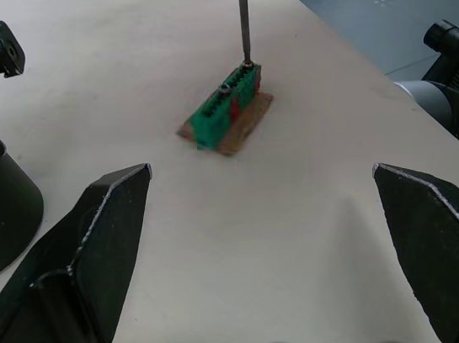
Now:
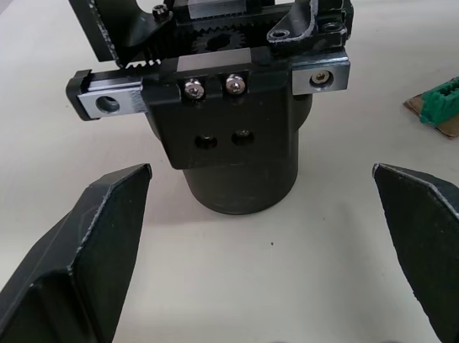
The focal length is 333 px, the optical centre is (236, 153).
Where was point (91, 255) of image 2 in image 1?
on the gripper
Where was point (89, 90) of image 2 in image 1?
out of view
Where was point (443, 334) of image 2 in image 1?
on the gripper
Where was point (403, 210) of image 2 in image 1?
on the gripper
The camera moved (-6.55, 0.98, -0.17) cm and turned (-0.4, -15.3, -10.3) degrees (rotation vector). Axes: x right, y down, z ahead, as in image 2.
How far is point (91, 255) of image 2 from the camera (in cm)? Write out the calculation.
Match in image 1: it moves with the camera, so can't triangulate
Depth: about 6.3 cm
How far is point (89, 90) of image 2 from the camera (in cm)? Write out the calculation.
Match in image 1: out of view, so can't triangulate
Depth: about 8.6 cm
